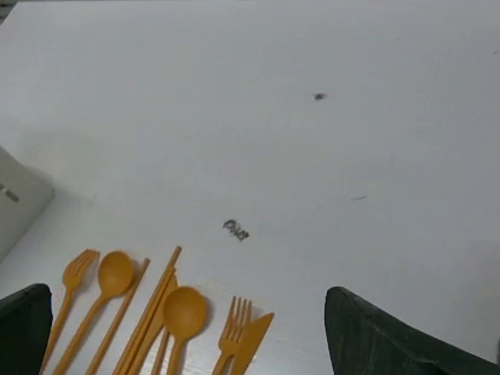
Input: If a line-scan sensor read this frame column by column starting from the right edge, which would it capture first, the fork at (240, 310) or the spoon at (116, 269)?
Output: the fork
Input: In Hebrew reading order, which of the fork at (240, 310) or the spoon at (116, 269) would be read first?
Output: the fork
